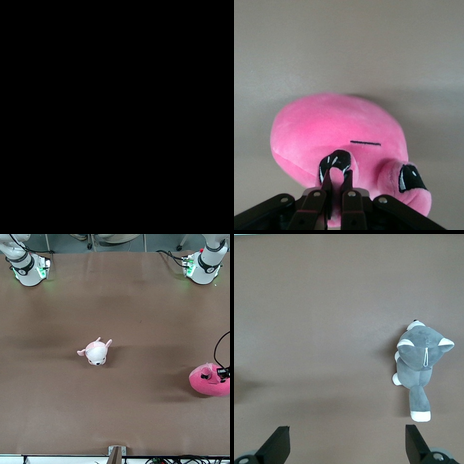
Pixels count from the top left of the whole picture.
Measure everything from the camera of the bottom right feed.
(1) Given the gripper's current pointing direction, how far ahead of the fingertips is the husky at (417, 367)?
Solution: 338 millimetres
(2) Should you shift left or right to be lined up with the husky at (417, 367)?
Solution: Right
